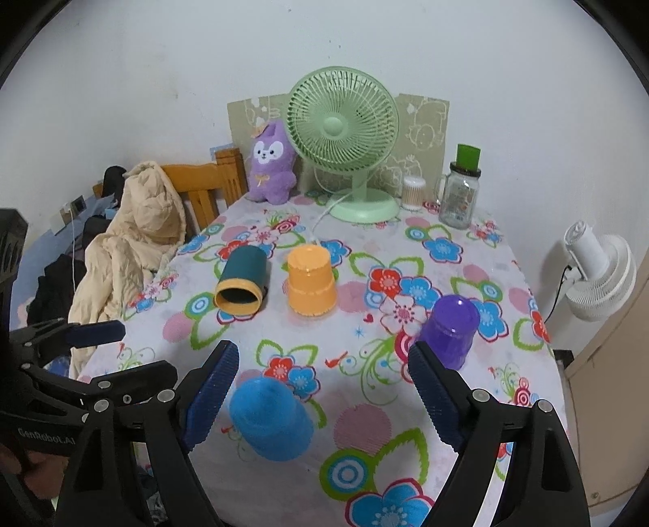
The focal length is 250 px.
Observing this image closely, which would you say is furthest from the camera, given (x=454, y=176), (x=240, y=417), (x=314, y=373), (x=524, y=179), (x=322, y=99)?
(x=524, y=179)

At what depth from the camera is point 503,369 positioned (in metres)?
0.244

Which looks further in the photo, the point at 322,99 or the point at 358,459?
the point at 322,99

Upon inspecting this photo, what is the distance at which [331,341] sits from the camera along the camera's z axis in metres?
0.307

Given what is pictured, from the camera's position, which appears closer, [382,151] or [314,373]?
[314,373]

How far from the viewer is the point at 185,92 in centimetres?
54.4

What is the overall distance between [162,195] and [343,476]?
902 mm

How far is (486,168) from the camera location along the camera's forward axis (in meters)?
0.512

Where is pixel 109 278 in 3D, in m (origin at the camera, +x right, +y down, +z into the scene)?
(-0.529, 0.002, 0.452)

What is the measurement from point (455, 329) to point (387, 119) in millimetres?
349

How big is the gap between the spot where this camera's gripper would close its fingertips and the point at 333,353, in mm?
173

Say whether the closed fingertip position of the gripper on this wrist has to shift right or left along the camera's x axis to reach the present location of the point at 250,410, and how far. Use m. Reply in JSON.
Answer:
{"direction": "left", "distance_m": 0.056}

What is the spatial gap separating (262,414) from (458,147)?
561 mm

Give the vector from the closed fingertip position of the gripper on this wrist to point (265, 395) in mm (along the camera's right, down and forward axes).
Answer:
(-45, 55, 44)

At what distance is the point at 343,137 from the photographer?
1.262 ft

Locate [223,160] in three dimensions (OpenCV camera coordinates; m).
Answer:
(-0.290, -0.344, 0.635)

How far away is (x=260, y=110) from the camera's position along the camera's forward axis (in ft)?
1.861

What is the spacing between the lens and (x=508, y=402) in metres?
0.208

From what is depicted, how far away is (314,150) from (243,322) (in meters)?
0.331

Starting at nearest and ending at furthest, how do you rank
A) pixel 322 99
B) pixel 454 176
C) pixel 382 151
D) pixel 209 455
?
pixel 209 455 → pixel 322 99 → pixel 382 151 → pixel 454 176

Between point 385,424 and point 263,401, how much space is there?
0.134 meters

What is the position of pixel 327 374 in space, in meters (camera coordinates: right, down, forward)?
(0.005, 0.112, 0.271)

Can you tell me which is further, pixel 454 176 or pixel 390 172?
pixel 390 172

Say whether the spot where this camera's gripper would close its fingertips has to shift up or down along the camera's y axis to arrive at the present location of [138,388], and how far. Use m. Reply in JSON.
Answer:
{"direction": "down", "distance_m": 0.021}

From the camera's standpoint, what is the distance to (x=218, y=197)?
0.777m

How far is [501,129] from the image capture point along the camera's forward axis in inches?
16.87

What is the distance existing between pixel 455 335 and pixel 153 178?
921mm
